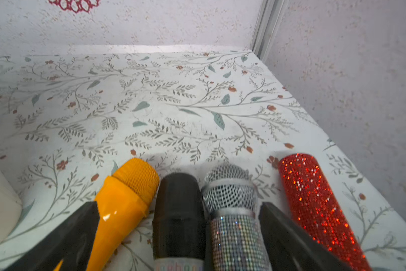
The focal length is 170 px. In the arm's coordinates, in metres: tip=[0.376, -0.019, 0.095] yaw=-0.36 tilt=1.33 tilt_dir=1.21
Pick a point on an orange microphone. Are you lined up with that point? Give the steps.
Orange microphone: at (121, 204)
Going straight down, the gripper lands at: (179, 241)
Gap right in the image ~ -0.048 m
Gap up in the image ~ 0.022 m
Image right, in the arm's axes = (cos(yaw), sin(yaw)) = (cos(-0.36), sin(-0.36)) = (0.936, -0.352)
Image up, in the arm's axes = (-sin(yaw), cos(yaw)) = (0.352, 0.936)
Move = gap right * image right + gap up * image up = -0.048 * (0.936, -0.352) + 0.022 * (0.352, 0.936) = (-0.037, 0.037) m
New position = tip + move = (0.376, -0.019) + (-0.037, 0.037) = (0.339, 0.018) m
Length of the move = sqrt((-0.037)**2 + 0.037**2) = 0.052 m
Lined up (within 0.02 m)? 0.052 >= 0.02, so no
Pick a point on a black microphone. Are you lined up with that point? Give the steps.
Black microphone: at (178, 214)
Going straight down, the gripper lands at: (179, 241)
Gap right in the image ~ -0.001 m
Gap up in the image ~ 0.016 m
Image right, in the arm's axes = (cos(yaw), sin(yaw)) = (cos(-0.36), sin(-0.36)) = (0.936, -0.352)
Image up, in the arm's axes = (-sin(yaw), cos(yaw)) = (0.352, 0.936)
Move = gap right * image right + gap up * image up = -0.001 * (0.936, -0.352) + 0.016 * (0.352, 0.936) = (0.005, 0.015) m
New position = tip + move = (0.376, -0.019) + (0.005, 0.015) = (0.381, -0.004) m
Length of the move = sqrt(0.005**2 + 0.015**2) = 0.016 m
Lined up (within 0.02 m)? 0.016 < 0.02, so yes
